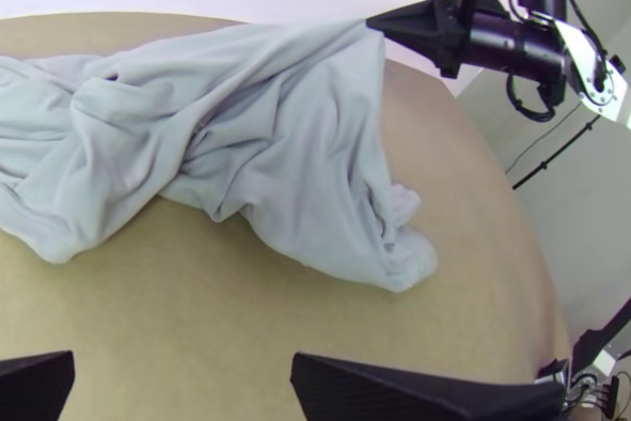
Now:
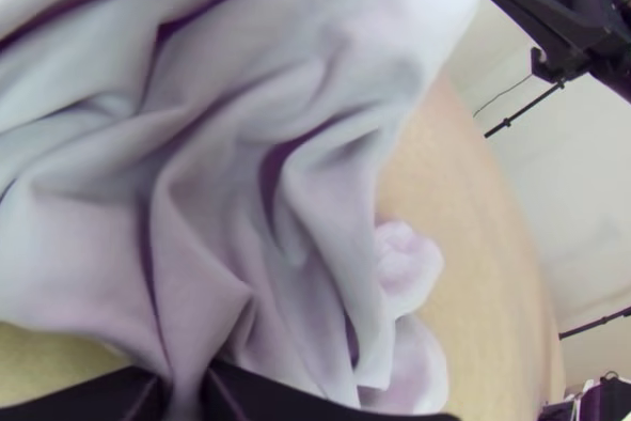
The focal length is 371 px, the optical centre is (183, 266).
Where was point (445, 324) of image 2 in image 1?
[443, 257]
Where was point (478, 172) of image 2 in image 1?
[486, 190]
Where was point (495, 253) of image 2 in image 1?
[493, 240]
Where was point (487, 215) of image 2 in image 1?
[488, 216]
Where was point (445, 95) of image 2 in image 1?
[466, 138]
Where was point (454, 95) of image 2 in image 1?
[476, 138]
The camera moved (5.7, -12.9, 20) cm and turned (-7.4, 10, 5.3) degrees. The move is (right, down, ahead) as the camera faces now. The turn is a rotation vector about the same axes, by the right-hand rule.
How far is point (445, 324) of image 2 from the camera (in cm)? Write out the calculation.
In image 1: (443, 257)
Lens distortion: too large to triangulate
Depth ≈ 21.3 cm
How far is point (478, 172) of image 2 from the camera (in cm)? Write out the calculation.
In image 1: (486, 190)
Lens distortion: too large to triangulate
Depth ≈ 35.5 cm
